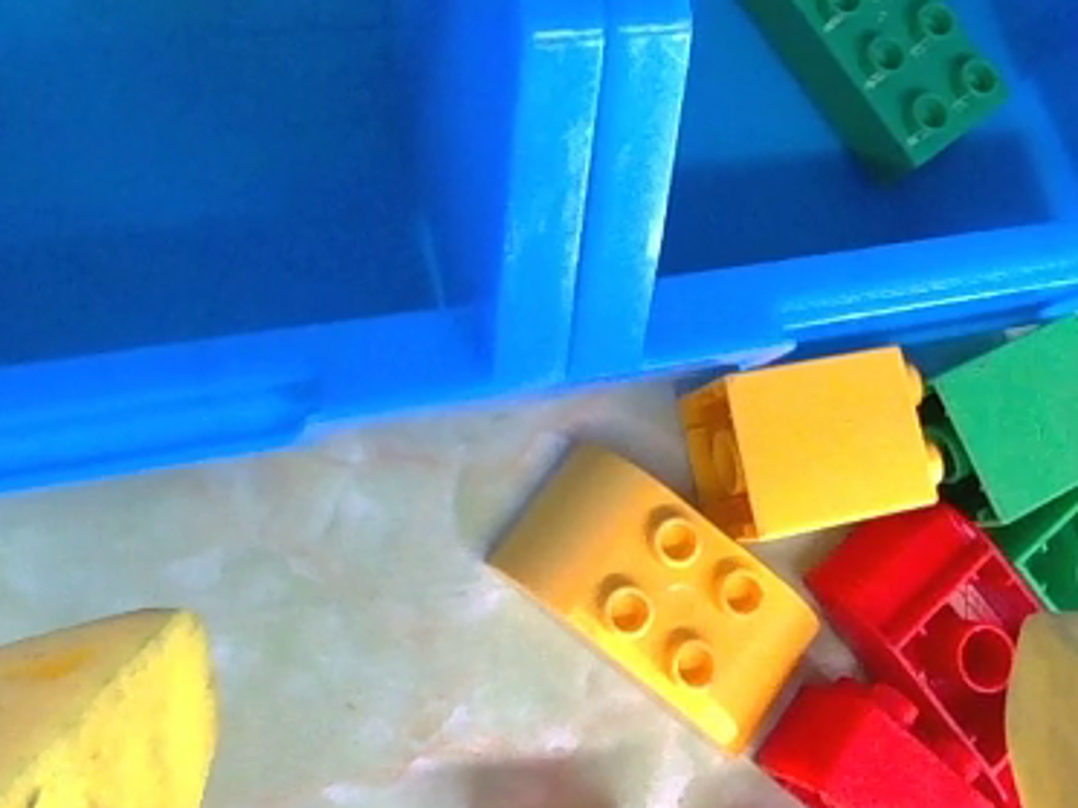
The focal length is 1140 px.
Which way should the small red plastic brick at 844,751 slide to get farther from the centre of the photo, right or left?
Right.
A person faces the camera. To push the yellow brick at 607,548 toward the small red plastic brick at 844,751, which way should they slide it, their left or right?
Left.
